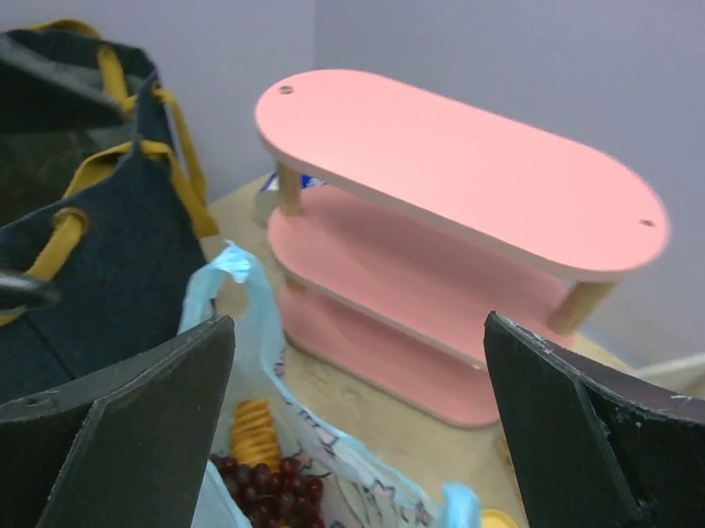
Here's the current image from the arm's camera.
From where the picture was taken, pixel (315, 486) is about 19.0 inches away.
From where the picture was taken, pixel (235, 191) is about 34.1 inches away.
From where the picture was taken, pixel (529, 442) is about 4.3 inches away.
From where the picture was taken, the orange ridged bread at (251, 424) is about 21.1 inches away.
From where the picture was taken, pixel (510, 370) is about 4.9 inches away.
From where the picture was taken, pixel (386, 252) is about 21.3 inches away.
In this photo, of pixel (38, 331) and pixel (148, 150), the one closer to the camera is pixel (38, 331).
The straight-line distance between the orange ridged bread at (251, 424) and pixel (510, 370) is 18.8 inches.
